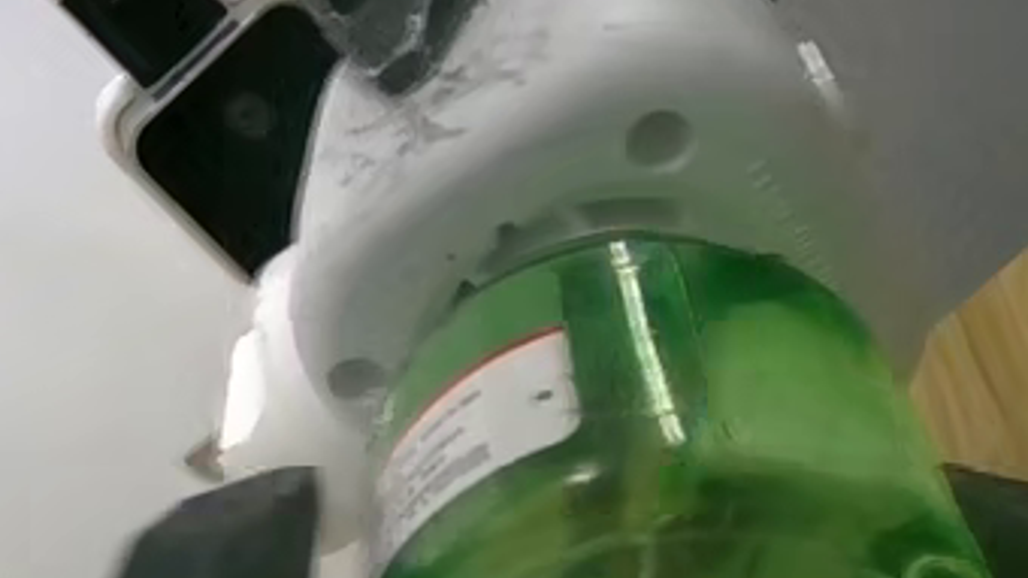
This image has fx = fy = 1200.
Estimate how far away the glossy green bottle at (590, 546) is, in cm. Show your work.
Actual span ~ 4.0 cm
Edge pixels: (373, 546), (972, 546)
Span in the image = 972 - 373 = 599 px
Distance = focal length * actual span / span in the image = 1200 * 4.0 / 599 = 8.0 cm
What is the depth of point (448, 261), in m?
0.097
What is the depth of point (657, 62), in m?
0.090
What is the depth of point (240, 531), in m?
0.083
